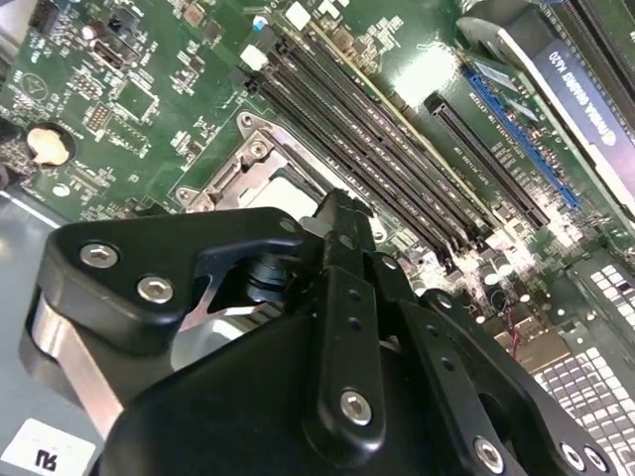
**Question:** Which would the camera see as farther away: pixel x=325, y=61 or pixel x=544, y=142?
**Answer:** Pixel x=325, y=61

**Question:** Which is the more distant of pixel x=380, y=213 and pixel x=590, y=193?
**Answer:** Pixel x=380, y=213

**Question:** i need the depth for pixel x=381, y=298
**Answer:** Approx. 0.105 m

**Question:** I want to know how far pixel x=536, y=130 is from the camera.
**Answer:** Approx. 0.137 m

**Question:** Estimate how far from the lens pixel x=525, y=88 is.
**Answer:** Approx. 0.111 m

